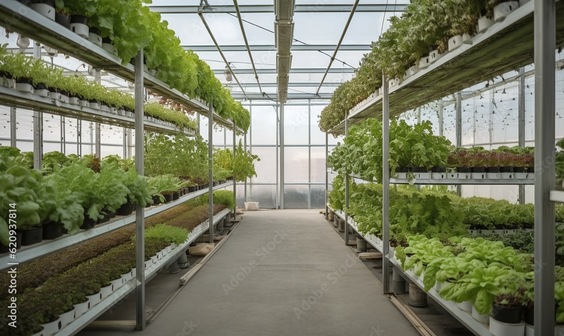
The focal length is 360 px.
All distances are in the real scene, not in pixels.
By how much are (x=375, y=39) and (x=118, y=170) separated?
253 inches

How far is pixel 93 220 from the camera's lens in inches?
95.5

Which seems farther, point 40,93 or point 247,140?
point 247,140

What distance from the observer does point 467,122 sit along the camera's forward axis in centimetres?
712

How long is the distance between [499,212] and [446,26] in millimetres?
2549

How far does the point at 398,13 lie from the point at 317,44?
190cm

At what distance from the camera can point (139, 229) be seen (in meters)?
3.22

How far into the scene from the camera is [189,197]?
4914 mm

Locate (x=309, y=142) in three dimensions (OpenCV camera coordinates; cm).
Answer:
(104, -98, 1370)

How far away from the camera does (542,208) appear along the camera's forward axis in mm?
1774

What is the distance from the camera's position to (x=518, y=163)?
3637 mm

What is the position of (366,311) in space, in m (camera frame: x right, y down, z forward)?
(0.86, 1.45, 3.62)

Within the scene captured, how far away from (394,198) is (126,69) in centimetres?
379

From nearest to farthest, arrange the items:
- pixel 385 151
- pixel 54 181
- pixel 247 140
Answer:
pixel 54 181
pixel 385 151
pixel 247 140

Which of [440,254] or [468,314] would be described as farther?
[440,254]

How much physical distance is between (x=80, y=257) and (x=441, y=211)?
12.0 ft

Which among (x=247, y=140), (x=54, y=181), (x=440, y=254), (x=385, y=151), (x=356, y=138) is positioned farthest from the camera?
(x=247, y=140)

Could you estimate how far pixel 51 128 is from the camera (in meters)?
8.94

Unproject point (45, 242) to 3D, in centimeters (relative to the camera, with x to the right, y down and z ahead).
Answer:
(-134, 42, 203)

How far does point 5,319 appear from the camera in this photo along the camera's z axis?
195 centimetres

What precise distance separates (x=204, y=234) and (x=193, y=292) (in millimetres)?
3186

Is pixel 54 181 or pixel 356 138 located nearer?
pixel 54 181

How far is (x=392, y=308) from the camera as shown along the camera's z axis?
3711 millimetres
